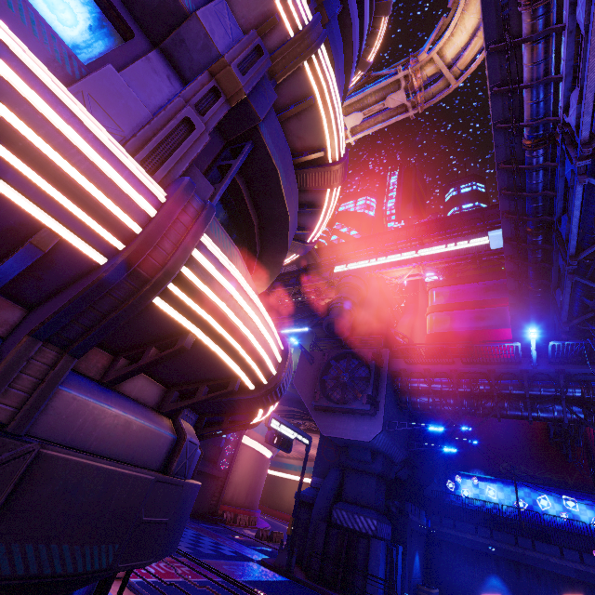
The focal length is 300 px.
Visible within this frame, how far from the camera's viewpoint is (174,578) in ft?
36.3

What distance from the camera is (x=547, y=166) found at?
12.9 m

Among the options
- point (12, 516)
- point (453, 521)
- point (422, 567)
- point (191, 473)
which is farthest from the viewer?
point (453, 521)

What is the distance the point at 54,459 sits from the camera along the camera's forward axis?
6.07 feet

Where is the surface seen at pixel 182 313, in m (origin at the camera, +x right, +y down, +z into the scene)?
(-0.89, 0.13, 2.30)

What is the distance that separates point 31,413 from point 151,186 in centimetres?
158

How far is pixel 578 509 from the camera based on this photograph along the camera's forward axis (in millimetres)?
25141

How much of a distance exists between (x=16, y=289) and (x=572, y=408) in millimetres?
22501

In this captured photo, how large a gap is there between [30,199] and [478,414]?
22.4 metres

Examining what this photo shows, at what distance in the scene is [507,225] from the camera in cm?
1669

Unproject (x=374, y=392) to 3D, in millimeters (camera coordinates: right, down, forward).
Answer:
(4778, 5936, 18531)

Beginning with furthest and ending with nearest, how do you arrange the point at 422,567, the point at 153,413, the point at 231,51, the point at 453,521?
the point at 453,521
the point at 422,567
the point at 231,51
the point at 153,413

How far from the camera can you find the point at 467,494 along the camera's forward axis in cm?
2928

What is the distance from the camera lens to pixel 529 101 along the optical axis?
11508 mm

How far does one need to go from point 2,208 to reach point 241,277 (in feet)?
5.31

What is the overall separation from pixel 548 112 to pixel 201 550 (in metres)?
26.5

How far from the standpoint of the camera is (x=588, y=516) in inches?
970

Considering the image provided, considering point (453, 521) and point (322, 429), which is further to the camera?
point (453, 521)

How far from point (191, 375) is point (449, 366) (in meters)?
18.9

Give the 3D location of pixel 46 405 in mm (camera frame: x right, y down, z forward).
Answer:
(-1732, 749, 2057)

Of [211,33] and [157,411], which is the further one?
[211,33]

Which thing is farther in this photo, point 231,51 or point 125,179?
point 231,51

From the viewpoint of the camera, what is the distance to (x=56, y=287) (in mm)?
2047
